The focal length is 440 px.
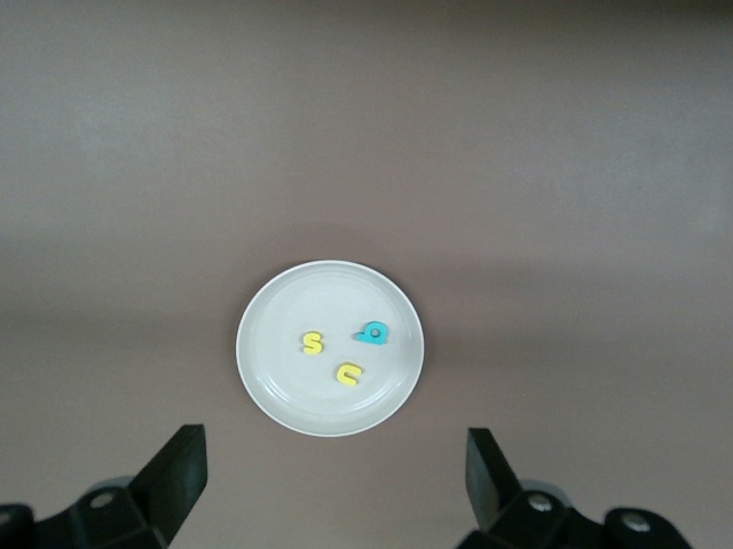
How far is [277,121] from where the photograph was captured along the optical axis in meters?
0.444

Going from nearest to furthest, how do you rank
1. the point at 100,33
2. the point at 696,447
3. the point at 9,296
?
the point at 100,33
the point at 9,296
the point at 696,447

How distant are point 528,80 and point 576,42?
6.0 centimetres

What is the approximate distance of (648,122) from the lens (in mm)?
464

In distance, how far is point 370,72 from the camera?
0.440m

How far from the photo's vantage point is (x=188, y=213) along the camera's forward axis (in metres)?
0.457

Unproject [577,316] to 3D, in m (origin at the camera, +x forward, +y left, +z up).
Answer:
(0.501, -0.237, -0.045)

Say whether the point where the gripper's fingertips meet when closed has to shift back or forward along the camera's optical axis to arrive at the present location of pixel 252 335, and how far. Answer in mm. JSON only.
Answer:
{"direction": "forward", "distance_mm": 307}

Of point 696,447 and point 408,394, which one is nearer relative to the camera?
point 408,394

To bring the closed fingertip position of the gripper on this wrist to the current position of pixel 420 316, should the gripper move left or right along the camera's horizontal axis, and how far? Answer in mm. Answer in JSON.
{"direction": "right", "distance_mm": 68}

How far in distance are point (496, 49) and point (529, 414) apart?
0.405 m

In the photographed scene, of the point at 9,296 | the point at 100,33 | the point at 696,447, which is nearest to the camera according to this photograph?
the point at 100,33

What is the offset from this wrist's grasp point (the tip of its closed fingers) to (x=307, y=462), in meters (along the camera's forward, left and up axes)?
(0.356, 0.062, -0.160)

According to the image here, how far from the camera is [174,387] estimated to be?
49.4cm

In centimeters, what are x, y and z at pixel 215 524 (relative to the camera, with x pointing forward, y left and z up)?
(53.0, 18.5, -30.0)

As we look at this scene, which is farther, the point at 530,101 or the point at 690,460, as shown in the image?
the point at 690,460

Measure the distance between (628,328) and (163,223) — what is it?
0.528m

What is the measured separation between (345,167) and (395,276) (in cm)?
12.7

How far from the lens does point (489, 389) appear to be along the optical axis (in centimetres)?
51.3

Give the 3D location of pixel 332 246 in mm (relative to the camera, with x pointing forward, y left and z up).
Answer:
(472, 39, 32)

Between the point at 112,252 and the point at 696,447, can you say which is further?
the point at 696,447

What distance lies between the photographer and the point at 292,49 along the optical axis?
0.432 meters

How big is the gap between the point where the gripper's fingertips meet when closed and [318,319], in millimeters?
321

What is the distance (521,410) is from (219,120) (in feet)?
1.515

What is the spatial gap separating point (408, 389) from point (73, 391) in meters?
0.371

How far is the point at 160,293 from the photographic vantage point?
47.2cm

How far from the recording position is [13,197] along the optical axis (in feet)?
1.458
